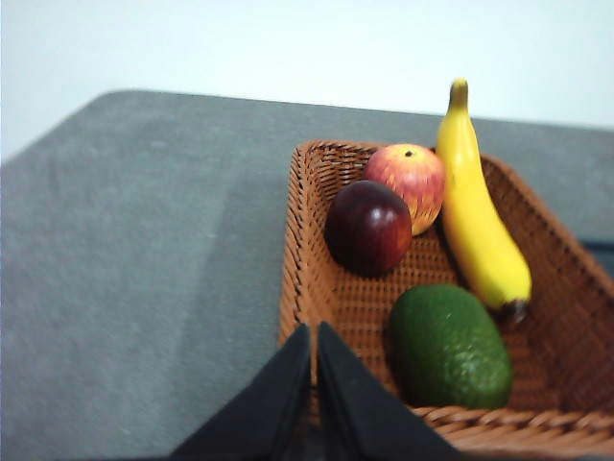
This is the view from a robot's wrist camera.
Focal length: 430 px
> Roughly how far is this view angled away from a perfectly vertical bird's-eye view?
approximately 58°
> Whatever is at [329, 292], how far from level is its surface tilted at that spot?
approximately 60°
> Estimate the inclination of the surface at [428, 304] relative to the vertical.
approximately 66°
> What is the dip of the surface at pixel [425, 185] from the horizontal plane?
approximately 60°
